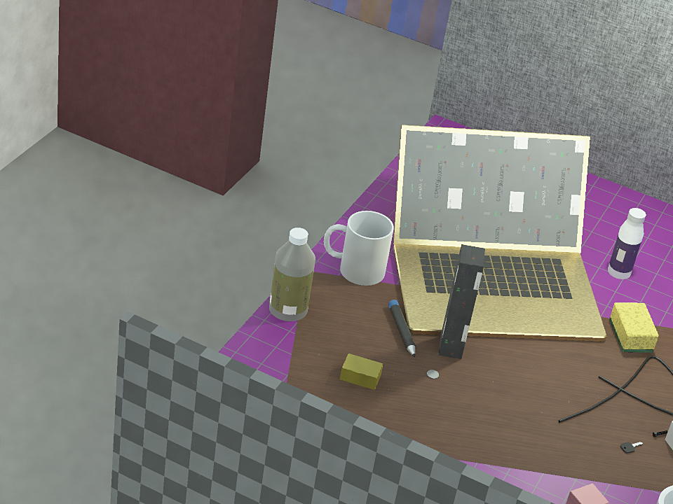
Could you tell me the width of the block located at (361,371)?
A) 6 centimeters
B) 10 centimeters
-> A
